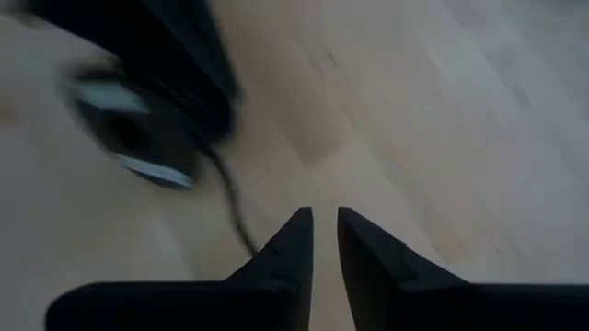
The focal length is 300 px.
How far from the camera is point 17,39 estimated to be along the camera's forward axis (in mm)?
181

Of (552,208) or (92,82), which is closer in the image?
(92,82)

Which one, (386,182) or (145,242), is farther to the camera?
(386,182)

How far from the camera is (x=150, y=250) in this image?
0.166 m

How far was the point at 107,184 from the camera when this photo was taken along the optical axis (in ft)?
0.558

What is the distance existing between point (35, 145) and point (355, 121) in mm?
194

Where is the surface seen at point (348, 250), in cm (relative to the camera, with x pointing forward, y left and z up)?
(8.9, -1.5, -2.5)

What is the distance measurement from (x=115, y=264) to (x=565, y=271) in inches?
11.37

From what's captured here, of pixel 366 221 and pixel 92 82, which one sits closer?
pixel 366 221

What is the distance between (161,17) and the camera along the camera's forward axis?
0.110m

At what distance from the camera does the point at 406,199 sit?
0.198 meters

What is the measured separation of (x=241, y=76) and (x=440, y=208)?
16.0 centimetres

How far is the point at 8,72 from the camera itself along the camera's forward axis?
17.6 centimetres

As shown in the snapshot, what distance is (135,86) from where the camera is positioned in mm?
128

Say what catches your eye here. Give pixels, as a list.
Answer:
- thin black strand (233, 207)

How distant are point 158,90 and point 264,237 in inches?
3.87

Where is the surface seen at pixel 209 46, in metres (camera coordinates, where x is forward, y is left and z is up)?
(0.127, 0.037, 0.052)

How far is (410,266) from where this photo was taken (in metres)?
0.063
